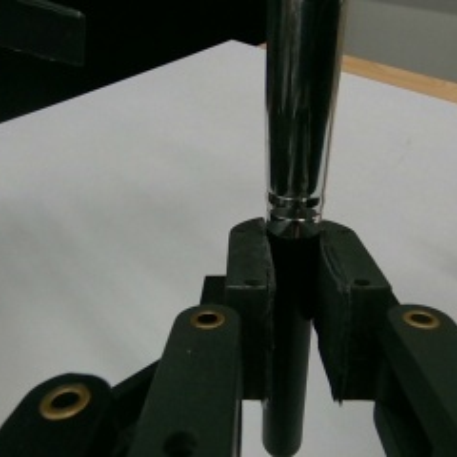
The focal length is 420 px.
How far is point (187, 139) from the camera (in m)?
0.401
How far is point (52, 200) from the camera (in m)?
0.338
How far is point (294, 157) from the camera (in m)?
0.072
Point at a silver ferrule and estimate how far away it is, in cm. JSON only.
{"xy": [290, 202], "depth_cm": 7.7}
